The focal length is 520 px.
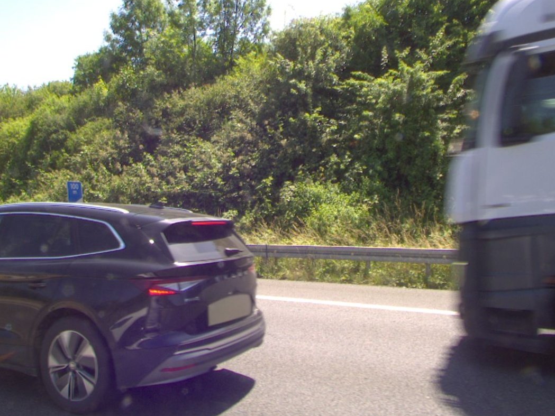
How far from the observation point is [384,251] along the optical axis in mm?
12303

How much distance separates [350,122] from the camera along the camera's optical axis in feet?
60.2

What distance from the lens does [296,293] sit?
1048cm

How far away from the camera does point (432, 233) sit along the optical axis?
14980mm

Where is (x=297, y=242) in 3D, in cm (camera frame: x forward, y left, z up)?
(1400, -48, -89)

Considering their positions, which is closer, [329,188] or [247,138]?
[329,188]

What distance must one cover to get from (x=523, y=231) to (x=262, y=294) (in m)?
2.56

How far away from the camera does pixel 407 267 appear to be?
491 inches

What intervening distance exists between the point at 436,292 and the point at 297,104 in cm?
1010

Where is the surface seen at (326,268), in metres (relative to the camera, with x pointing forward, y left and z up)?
(12.94, -1.16, -1.41)

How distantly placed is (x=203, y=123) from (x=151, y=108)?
4.92 meters

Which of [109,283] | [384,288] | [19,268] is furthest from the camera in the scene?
[384,288]

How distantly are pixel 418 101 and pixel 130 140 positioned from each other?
483 inches

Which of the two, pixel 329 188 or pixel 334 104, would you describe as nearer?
pixel 329 188

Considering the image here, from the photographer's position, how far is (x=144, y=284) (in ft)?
11.7

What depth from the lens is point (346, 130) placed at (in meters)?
18.1

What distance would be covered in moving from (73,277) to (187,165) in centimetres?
1575

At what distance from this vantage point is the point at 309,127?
58.8 ft

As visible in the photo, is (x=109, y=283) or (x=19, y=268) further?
(x=19, y=268)

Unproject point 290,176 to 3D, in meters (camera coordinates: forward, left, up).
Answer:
(18.38, -0.40, 1.06)

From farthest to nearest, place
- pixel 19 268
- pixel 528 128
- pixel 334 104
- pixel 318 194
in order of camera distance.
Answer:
pixel 334 104
pixel 318 194
pixel 528 128
pixel 19 268

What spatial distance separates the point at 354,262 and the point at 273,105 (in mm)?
8387

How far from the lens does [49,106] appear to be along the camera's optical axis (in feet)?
90.7
